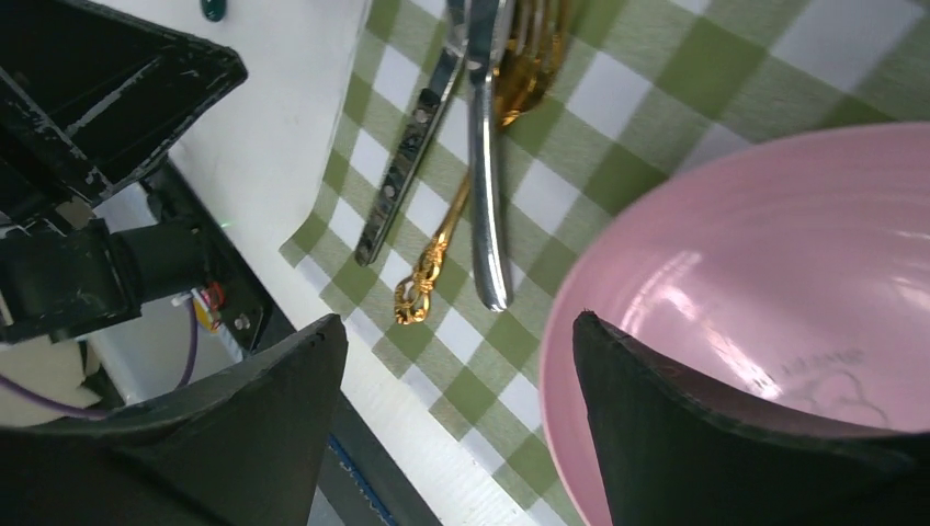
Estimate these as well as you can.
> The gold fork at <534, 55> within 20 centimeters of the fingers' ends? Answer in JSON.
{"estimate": true}
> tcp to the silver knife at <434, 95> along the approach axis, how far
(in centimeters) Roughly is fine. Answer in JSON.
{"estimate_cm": 12}
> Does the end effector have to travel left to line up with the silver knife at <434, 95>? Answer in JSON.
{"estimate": true}
